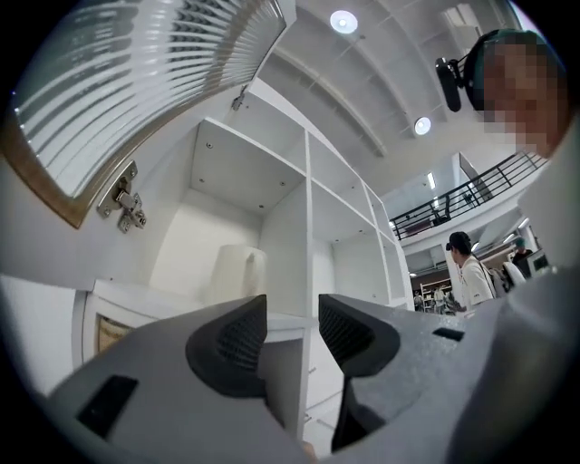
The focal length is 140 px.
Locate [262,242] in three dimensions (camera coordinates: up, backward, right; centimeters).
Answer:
(-3.7, -41.6, -8.9)

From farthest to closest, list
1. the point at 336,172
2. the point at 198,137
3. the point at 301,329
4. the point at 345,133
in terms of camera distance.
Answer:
the point at 345,133 > the point at 336,172 > the point at 198,137 > the point at 301,329

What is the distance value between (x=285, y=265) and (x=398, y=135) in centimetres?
492.6

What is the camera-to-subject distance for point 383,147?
3374mm

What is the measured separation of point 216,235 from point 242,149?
0.809 feet

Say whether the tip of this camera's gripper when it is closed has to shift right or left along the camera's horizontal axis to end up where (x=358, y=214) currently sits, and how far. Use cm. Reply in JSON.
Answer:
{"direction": "right", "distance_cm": 22.6}

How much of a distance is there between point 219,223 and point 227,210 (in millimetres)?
52

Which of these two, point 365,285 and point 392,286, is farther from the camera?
point 392,286

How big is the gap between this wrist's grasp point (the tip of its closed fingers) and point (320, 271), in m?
0.487

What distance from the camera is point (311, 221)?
272 millimetres

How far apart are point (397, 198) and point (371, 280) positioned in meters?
5.135

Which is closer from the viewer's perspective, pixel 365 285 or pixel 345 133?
pixel 365 285

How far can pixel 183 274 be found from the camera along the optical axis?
0.284 meters

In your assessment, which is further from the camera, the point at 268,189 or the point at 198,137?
the point at 268,189

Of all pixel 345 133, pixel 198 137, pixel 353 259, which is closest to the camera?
pixel 198 137

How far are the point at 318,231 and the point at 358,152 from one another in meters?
4.499

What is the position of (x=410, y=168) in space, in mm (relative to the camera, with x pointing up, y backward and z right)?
(2012, -3350, 3824)

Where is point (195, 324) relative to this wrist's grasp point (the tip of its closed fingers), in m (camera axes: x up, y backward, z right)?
(0.004, 0.056, -0.058)

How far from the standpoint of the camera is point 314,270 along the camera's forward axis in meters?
0.548

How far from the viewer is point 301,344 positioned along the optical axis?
16.7 centimetres

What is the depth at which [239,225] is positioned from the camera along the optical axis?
1.397ft

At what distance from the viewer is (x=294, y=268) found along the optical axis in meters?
0.244

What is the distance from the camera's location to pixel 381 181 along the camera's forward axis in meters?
3.921

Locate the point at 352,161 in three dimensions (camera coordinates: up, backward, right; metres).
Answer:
(2.284, -4.040, 2.020)

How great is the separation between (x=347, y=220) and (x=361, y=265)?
0.673ft

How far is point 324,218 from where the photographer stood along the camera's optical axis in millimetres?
482

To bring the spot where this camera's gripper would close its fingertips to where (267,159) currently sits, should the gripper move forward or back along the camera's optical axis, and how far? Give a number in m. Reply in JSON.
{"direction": "forward", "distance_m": 0.175}
